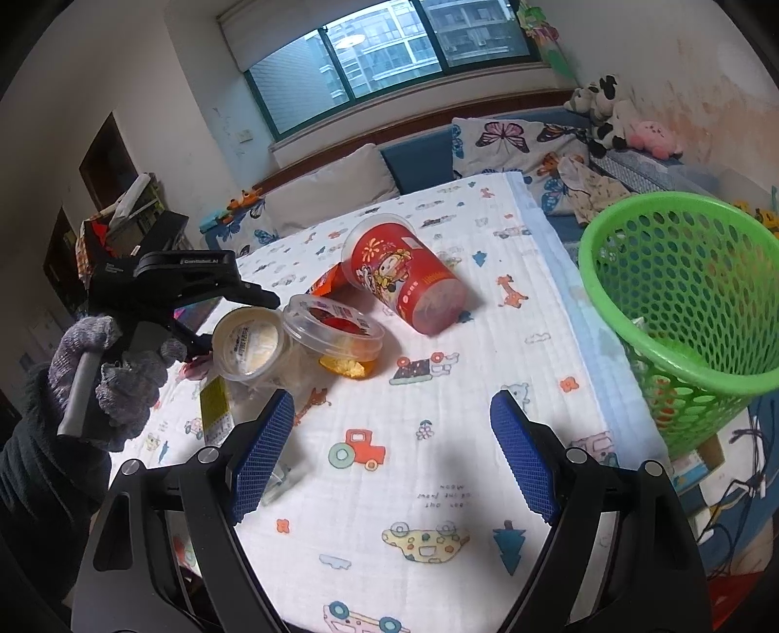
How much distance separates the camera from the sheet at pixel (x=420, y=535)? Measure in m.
0.139
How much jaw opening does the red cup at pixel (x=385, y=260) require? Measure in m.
0.062
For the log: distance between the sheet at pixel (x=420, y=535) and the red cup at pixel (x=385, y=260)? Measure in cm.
21.6
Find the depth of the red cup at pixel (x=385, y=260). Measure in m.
0.263
